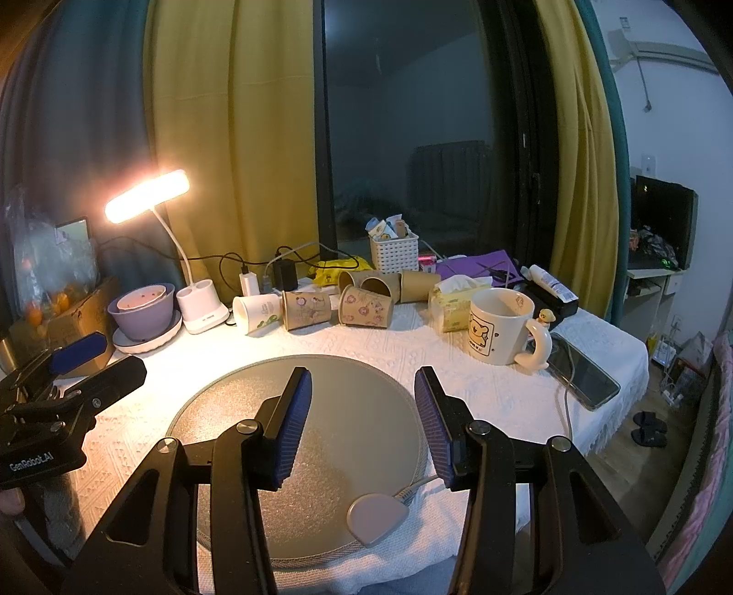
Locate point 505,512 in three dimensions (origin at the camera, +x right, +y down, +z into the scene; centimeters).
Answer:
(3.1, 4.7, 4.3)

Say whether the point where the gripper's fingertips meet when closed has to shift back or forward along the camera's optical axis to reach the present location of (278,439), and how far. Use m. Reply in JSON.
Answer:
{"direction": "back", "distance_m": 0.055}

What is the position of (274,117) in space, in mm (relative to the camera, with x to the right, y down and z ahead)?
(-177, -366, 462)

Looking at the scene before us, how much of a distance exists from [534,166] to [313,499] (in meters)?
1.191

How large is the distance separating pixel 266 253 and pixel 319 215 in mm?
161

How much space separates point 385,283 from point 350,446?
1.041ft

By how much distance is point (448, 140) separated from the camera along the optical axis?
0.876m

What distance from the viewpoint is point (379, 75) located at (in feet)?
2.177

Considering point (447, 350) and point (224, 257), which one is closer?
point (447, 350)

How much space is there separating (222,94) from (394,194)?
0.581m

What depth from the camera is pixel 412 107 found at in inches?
29.92

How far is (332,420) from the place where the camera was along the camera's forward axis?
30.3cm

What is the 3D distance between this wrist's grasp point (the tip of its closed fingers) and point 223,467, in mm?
82

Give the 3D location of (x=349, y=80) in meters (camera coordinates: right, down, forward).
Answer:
(-0.038, -0.626, 0.627)

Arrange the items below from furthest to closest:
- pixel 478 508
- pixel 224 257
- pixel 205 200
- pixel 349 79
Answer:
pixel 349 79 > pixel 224 257 > pixel 205 200 > pixel 478 508

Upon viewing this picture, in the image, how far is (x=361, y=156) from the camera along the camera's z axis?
73.1cm

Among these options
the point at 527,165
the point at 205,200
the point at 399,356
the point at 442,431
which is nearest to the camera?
the point at 442,431

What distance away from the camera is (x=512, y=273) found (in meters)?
0.575

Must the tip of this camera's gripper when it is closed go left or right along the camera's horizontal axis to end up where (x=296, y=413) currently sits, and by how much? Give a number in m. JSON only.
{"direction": "left", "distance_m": 0.025}

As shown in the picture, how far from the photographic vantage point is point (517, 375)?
338mm

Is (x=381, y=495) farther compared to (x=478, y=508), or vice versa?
(x=381, y=495)

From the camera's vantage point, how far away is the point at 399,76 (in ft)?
2.283

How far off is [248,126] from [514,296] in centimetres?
57.8

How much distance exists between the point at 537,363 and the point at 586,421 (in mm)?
108

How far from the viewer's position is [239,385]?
0.364m

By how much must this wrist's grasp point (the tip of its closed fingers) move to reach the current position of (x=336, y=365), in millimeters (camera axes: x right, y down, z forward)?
(-40, 59, 271)

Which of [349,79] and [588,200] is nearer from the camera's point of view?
[349,79]
